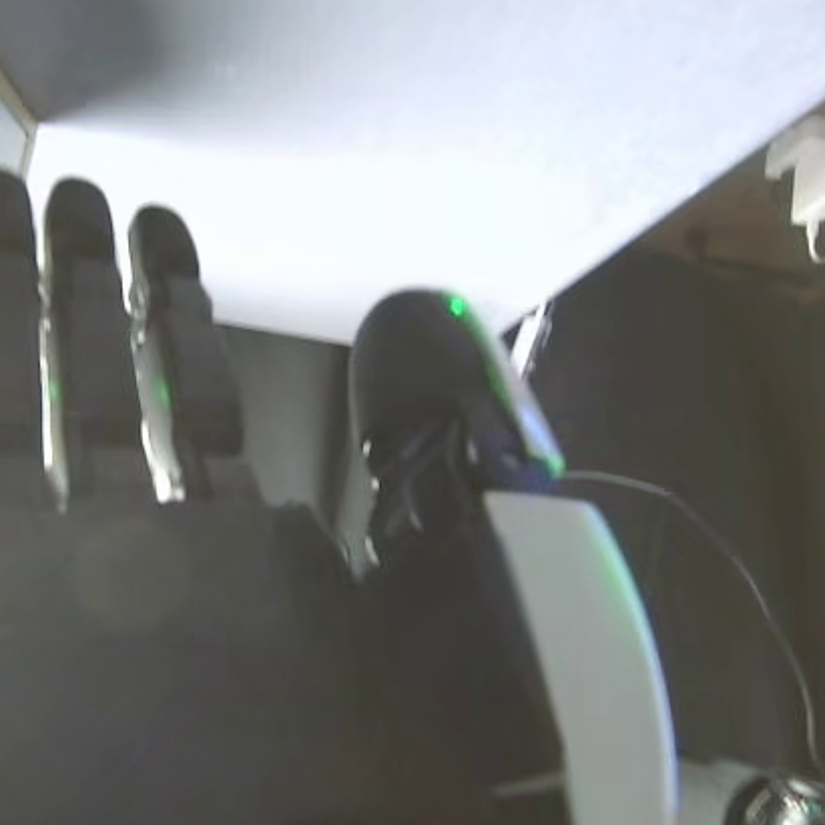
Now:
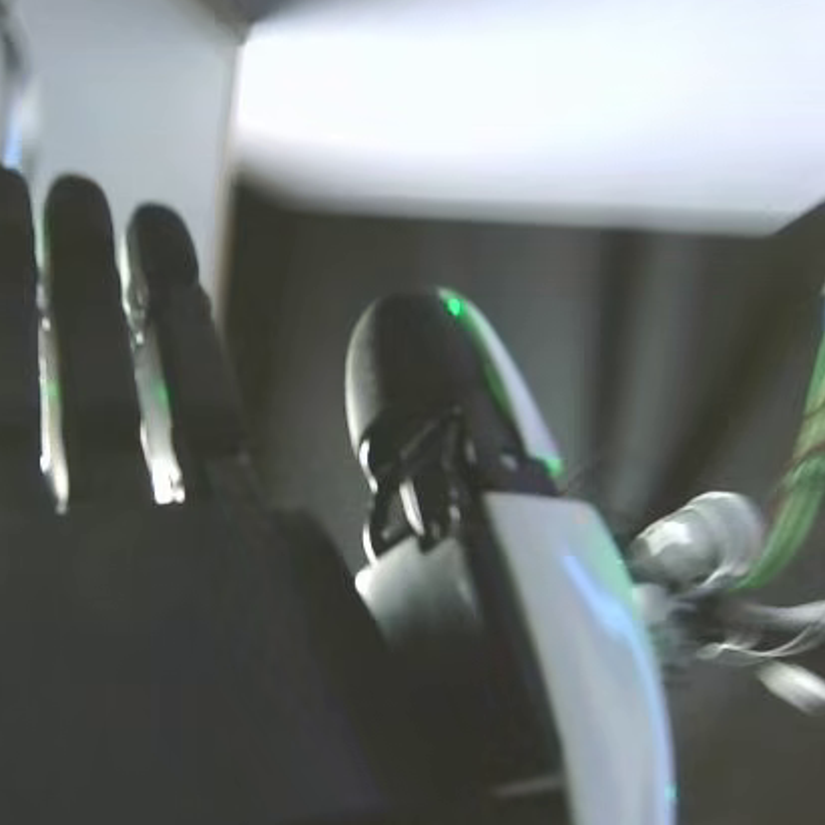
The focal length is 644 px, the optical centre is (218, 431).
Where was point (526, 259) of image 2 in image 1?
[270, 370]
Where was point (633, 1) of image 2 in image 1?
[355, 166]
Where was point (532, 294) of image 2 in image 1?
[274, 400]
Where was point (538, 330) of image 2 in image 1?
[278, 432]
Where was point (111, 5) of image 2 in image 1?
out of view
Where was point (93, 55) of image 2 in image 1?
out of view
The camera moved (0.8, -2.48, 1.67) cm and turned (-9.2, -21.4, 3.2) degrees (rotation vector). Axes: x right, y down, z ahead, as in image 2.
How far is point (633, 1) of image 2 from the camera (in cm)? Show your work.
In image 1: (355, 166)
Lens distortion: too large to triangulate
Depth by eye ≈ 33.3 cm
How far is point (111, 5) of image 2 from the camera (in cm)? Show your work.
In image 1: out of view, so can't triangulate
Depth by eye ≈ 30.0 cm
